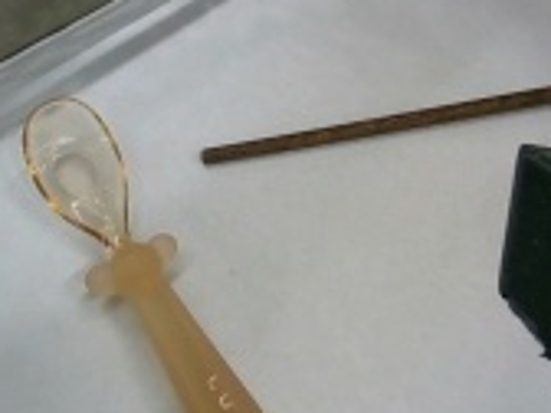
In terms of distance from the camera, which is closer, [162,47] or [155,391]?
[155,391]

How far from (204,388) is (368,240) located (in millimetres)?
76

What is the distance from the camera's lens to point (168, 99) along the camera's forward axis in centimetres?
23.8

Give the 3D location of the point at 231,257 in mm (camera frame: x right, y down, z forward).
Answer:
(-14, 15, 214)

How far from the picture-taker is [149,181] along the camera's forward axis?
0.219 meters

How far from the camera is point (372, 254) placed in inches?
8.96

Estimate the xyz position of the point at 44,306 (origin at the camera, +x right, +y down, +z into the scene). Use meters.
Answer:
(-0.063, 0.027, 0.191)

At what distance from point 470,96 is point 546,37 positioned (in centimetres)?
5.6

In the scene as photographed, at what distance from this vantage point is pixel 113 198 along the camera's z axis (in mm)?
213

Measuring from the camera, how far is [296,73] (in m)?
0.258

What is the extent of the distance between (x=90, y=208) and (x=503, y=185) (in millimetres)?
141

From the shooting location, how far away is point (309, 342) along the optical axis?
0.678 ft

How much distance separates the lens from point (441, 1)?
300 millimetres

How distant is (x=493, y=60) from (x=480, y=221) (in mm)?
79

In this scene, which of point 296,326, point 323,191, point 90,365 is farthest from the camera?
point 323,191

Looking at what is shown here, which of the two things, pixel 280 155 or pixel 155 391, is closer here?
pixel 155 391

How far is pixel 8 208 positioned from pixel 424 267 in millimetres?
128

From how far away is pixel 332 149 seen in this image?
0.803 ft

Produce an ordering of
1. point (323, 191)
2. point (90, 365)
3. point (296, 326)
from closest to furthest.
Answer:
1. point (90, 365)
2. point (296, 326)
3. point (323, 191)

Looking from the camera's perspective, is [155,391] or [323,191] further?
[323,191]

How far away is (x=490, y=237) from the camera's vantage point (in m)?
0.243

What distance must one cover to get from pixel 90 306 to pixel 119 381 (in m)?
0.022

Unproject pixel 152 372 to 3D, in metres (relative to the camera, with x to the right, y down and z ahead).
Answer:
(-0.033, 0.044, 0.191)
